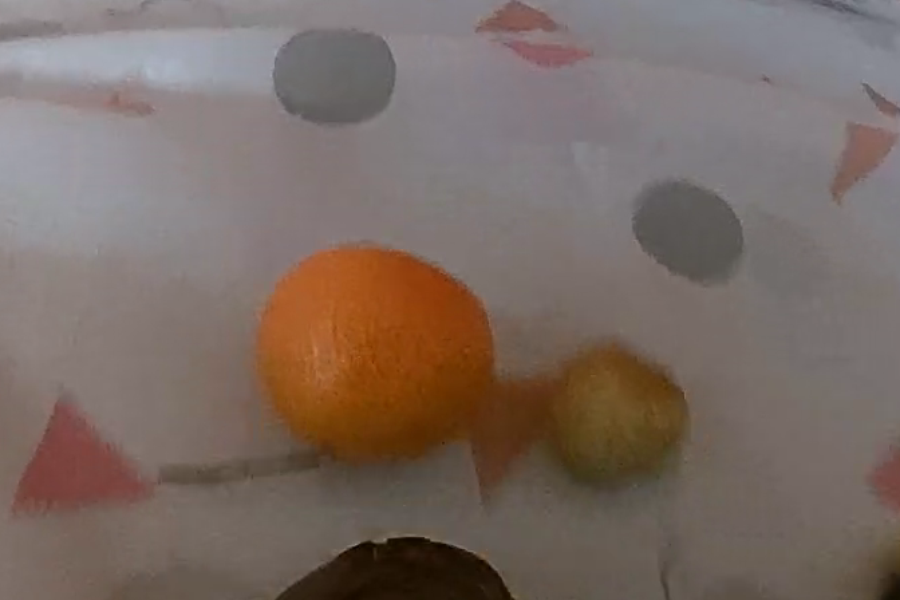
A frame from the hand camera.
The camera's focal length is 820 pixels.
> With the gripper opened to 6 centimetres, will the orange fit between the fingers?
Yep.
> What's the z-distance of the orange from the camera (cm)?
13.0 centimetres.
